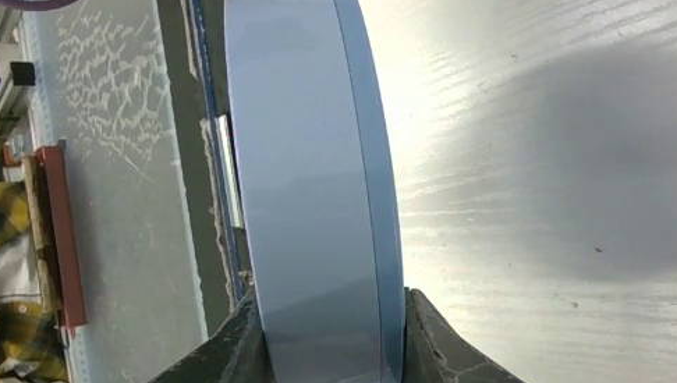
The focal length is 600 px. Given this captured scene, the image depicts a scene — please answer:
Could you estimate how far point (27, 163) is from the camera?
24.68 inches

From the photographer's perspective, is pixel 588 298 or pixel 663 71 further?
pixel 588 298

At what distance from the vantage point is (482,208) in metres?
0.222

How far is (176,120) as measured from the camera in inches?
16.63

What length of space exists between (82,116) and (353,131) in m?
0.556

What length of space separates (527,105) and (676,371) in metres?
0.095

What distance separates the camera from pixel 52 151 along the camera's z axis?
665mm

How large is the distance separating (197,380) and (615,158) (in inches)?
5.74

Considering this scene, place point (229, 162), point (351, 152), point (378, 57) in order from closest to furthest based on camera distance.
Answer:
point (351, 152) → point (378, 57) → point (229, 162)

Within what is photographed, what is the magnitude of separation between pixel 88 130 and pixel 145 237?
0.523ft

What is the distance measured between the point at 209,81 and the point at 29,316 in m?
0.770

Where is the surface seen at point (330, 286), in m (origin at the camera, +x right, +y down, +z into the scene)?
(-0.001, 0.018, 0.111)

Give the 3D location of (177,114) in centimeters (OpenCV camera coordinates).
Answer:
(-11.0, -5.2, 41.9)

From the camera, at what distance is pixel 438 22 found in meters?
0.233

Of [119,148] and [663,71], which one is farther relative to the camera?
[119,148]

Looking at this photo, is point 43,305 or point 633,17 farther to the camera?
point 43,305

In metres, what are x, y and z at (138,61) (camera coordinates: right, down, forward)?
(-0.153, -0.099, 0.470)

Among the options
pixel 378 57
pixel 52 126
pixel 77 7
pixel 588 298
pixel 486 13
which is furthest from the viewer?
pixel 52 126

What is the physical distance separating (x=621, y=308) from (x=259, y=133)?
13.3cm

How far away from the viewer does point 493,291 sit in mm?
221

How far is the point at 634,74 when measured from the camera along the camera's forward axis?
0.575 ft

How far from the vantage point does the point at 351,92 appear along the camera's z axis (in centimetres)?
11.3

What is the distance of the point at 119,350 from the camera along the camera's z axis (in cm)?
58.3
